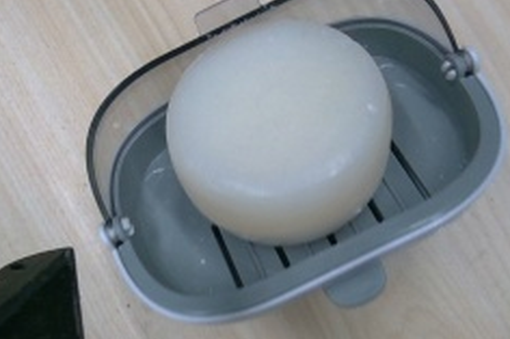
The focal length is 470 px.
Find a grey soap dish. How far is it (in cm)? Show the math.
Location: (160, 245)
Edge pixels: (89, 177), (500, 119)
Size in pixels = √((500 - 89)² + (177 - 119)²) = 415 px
Real size ≈ 15.4 cm
Depth = focal length × real size / size in pixels = 470 × 15.4 / 415 = 17.4 cm
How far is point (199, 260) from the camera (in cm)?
17.5
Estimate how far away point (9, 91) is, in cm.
19.5
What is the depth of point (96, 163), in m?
0.195
